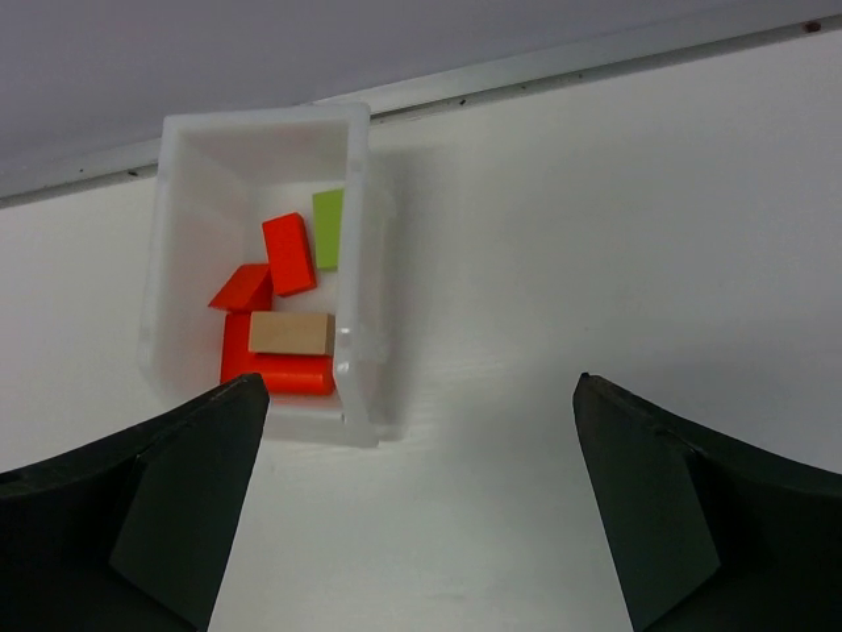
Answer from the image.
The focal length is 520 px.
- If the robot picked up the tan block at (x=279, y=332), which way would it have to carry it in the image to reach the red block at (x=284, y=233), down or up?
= up
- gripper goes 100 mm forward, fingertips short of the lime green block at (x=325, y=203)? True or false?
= True.
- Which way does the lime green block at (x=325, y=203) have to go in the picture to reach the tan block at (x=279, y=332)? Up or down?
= down
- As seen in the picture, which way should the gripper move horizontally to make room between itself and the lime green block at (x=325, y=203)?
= right
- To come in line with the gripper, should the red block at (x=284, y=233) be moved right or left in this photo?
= right
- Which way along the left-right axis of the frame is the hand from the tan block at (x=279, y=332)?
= right
